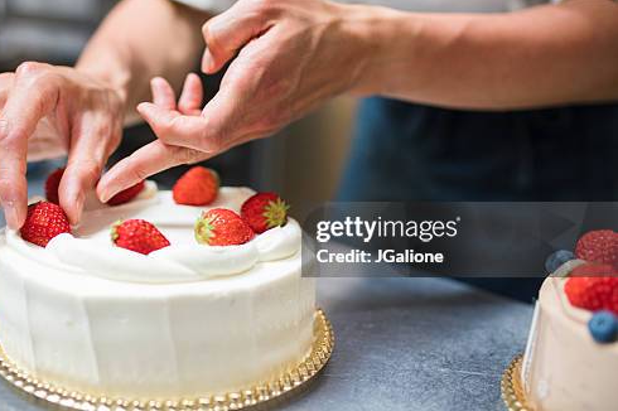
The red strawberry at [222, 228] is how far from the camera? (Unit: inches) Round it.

26 in

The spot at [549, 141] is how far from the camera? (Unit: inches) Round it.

36 in

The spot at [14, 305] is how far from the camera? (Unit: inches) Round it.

26 in

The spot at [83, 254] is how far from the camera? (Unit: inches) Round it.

25 in

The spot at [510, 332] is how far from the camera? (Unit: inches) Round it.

29 in

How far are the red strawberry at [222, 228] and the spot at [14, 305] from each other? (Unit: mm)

123 mm

